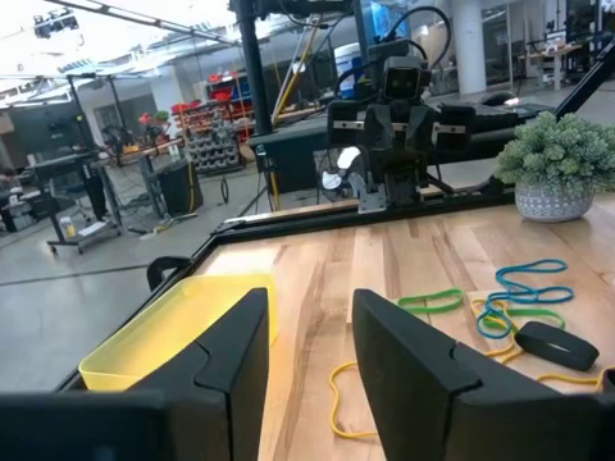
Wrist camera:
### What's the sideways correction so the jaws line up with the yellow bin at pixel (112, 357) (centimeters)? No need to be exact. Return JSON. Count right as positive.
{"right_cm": -15}

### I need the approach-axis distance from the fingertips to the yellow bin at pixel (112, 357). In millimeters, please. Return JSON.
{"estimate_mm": 191}

